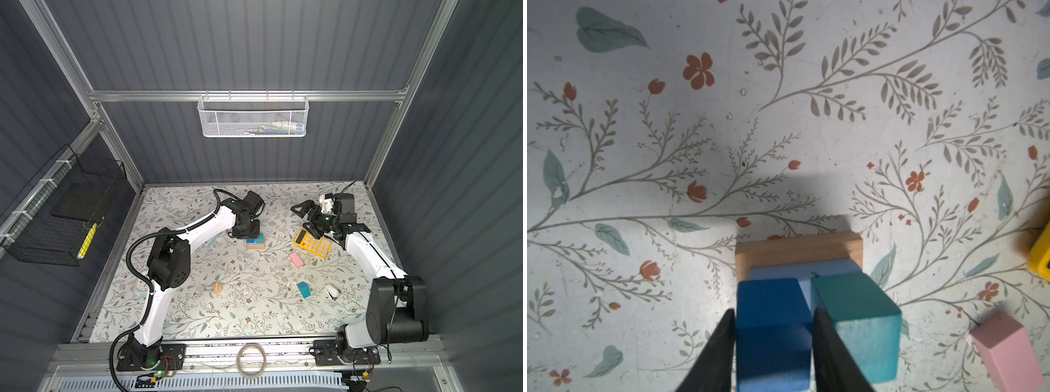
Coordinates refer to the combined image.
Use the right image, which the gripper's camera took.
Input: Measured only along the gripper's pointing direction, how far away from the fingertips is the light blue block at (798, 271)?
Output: 2.7 centimeters.
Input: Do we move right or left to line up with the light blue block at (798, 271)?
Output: Right.
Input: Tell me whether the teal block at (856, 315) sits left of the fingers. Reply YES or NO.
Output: NO.
